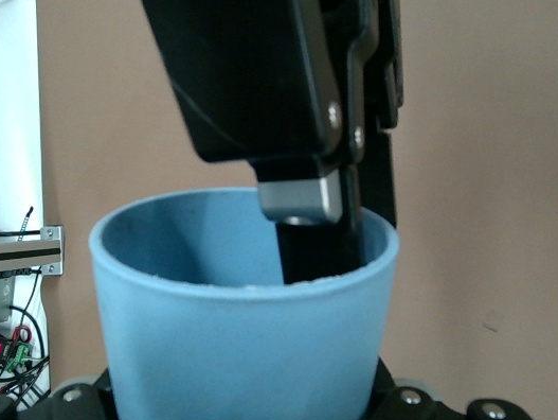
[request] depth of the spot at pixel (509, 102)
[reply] 52.8 centimetres.
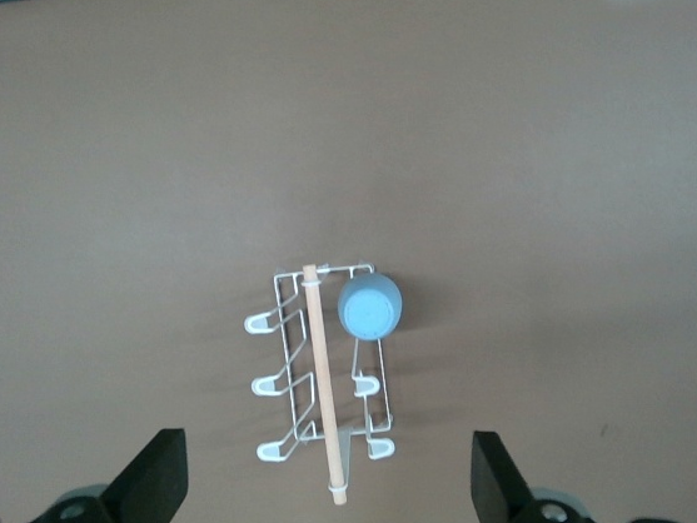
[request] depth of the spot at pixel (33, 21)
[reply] 66.3 centimetres.
